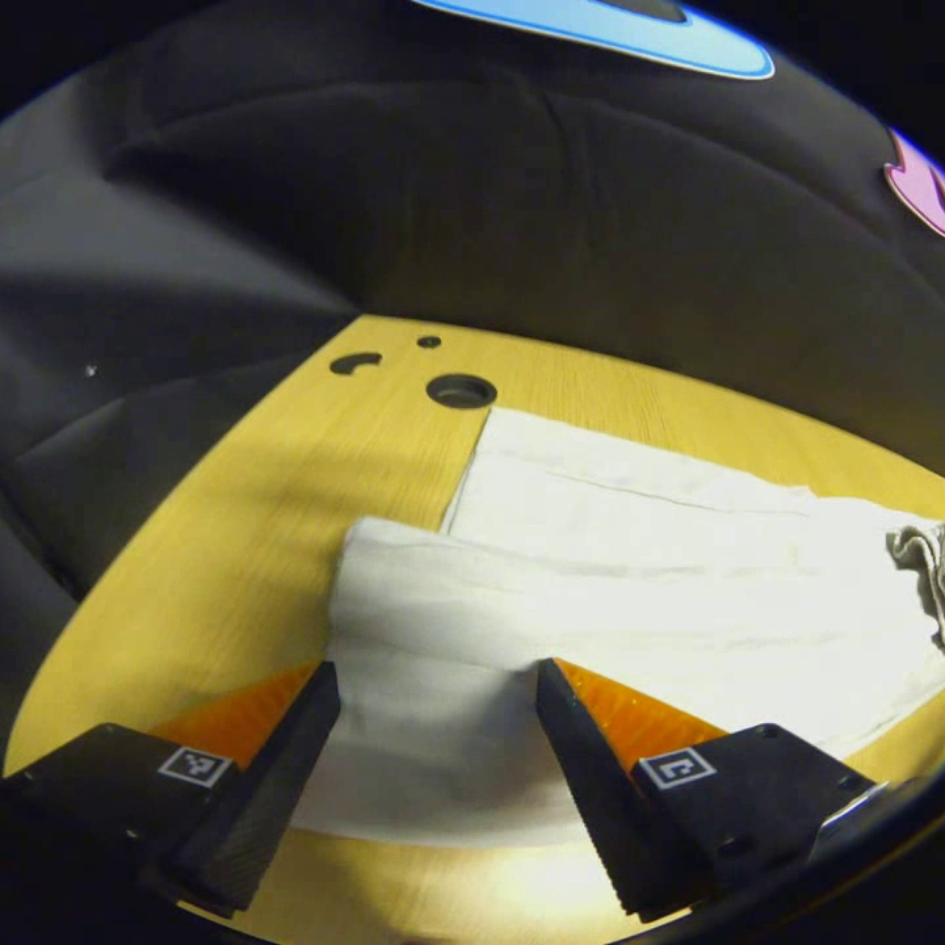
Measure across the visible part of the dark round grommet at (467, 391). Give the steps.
Actual size: about 5.2 cm
Edges: (427, 391), (496, 391)
Size in pixels = 496 - 427 = 69 px
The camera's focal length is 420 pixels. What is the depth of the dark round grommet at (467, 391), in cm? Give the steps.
Distance from the camera = focal length * actual size / size in pixels = 420 * 5.2 / 69 = 31.7 cm
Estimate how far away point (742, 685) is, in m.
0.138
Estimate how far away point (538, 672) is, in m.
0.144
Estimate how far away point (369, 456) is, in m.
0.249
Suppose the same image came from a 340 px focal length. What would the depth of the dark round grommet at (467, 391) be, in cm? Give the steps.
Distance from the camera = focal length * actual size / size in pixels = 340 * 5.2 / 69 = 25.6 cm
